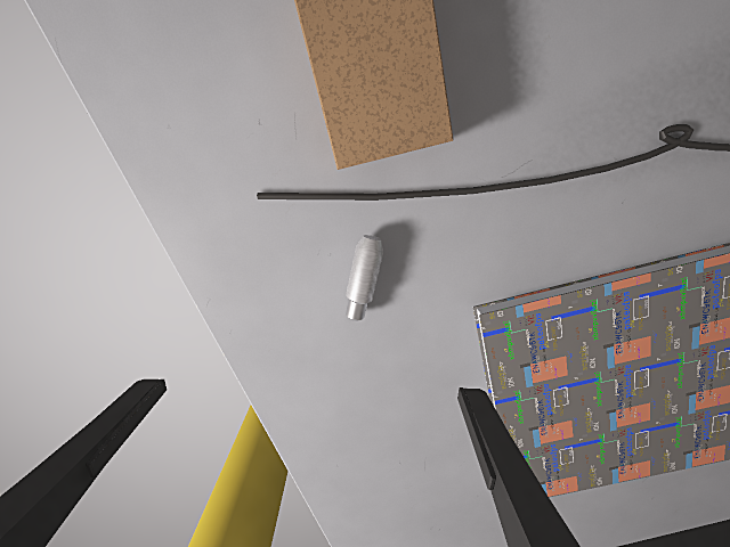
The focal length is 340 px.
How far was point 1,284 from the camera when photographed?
946 millimetres

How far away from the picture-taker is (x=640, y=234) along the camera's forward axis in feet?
0.660

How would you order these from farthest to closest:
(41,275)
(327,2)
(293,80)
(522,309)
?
(41,275), (522,309), (293,80), (327,2)

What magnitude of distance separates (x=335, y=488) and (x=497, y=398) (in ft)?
0.473

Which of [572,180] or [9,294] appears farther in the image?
[9,294]

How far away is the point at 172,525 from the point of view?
1260 mm

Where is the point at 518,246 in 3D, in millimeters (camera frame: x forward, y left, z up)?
(202, -92, 16)

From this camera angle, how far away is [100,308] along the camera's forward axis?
974 millimetres

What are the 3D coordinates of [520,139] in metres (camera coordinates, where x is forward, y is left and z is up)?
(0.183, -0.084, 0.073)

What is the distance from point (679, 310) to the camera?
204mm

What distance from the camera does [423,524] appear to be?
277 millimetres

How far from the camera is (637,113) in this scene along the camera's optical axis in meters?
0.180

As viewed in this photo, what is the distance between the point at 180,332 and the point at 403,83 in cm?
105.4

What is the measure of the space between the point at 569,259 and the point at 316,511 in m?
0.264

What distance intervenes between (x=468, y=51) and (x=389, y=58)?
4.9cm

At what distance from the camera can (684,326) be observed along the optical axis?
20.7 centimetres

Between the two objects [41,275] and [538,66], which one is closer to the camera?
[538,66]
